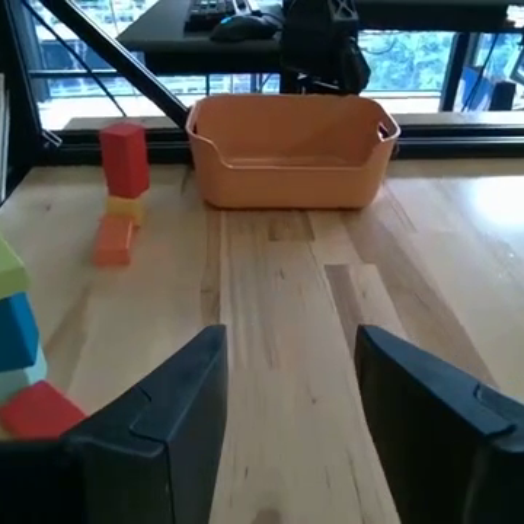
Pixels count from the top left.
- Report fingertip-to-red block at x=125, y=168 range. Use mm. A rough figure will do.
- approx. 356 millimeters
